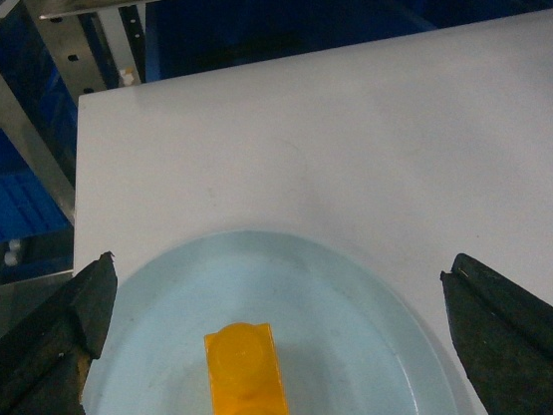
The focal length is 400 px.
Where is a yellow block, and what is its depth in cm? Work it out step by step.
Location: (246, 372)
Opposite edges: (209, 375), (279, 366)
Apparent span = √((279 − 209)² + (375 − 366)²) = 71 px
Physical span ≈ 2.8 cm
Distance = focal length × physical span ÷ apparent span = 400 × 2.8 ÷ 71 = 15.8 cm
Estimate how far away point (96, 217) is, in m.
0.273
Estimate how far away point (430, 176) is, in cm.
27.8
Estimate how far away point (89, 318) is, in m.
0.085
